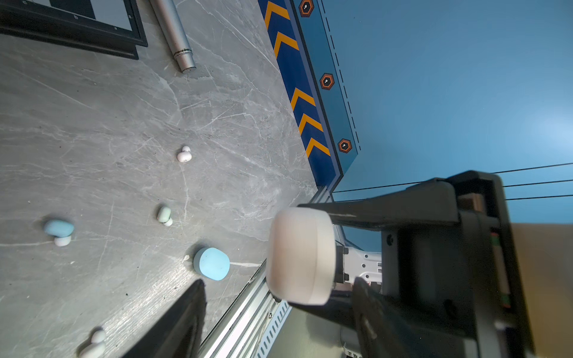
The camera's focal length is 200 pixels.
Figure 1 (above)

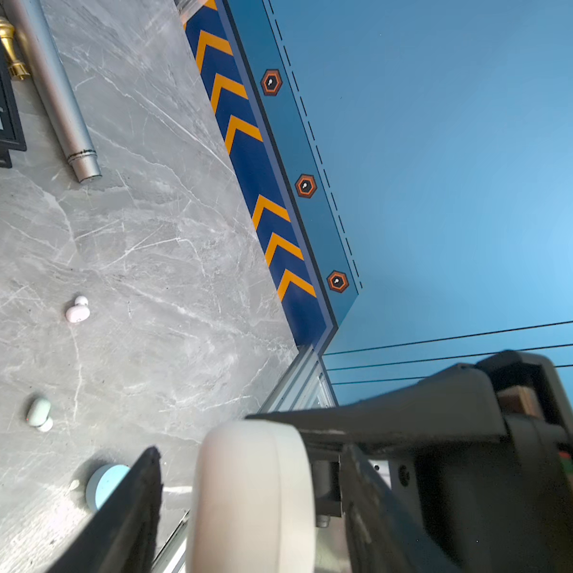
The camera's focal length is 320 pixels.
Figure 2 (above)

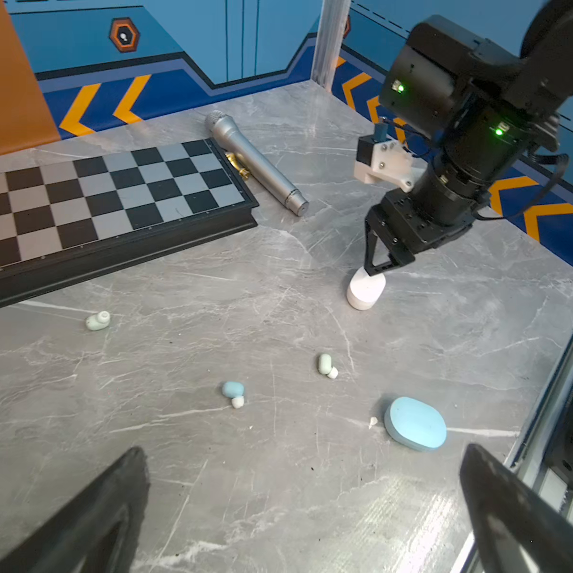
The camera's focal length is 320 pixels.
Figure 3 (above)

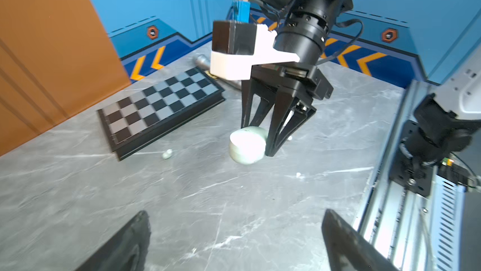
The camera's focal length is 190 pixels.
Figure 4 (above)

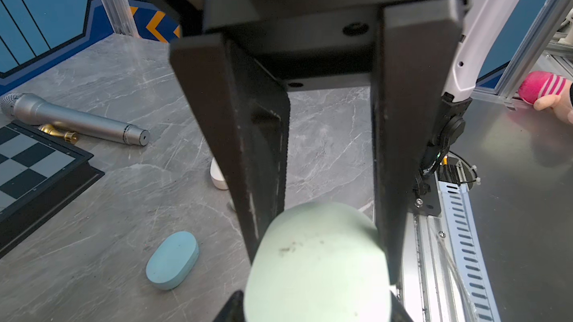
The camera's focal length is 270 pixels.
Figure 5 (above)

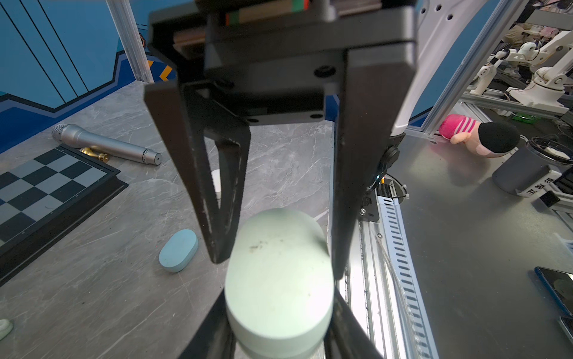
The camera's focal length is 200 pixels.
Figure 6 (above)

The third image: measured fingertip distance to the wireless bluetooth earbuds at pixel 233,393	24.2 cm
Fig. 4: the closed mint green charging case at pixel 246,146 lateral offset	1.3 cm right
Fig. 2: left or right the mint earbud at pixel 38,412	left
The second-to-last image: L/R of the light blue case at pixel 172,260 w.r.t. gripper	left
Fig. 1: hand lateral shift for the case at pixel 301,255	0.9 cm right
